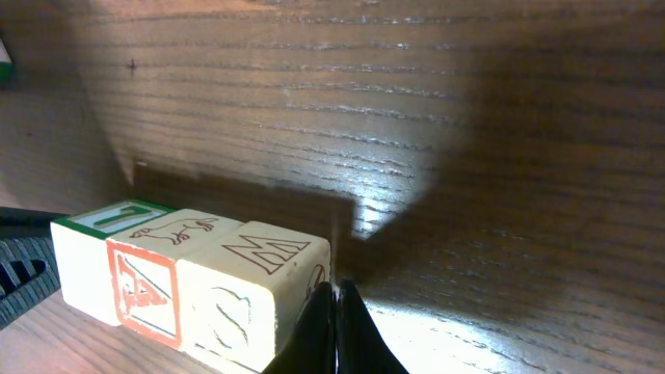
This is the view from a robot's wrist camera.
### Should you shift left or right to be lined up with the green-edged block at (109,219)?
Left, that's it.

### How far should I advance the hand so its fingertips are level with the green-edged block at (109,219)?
Roughly 0.026 meters.

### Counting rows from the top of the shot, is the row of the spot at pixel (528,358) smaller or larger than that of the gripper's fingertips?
The row number is larger for the spot at pixel (528,358).

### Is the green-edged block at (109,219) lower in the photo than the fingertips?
No.

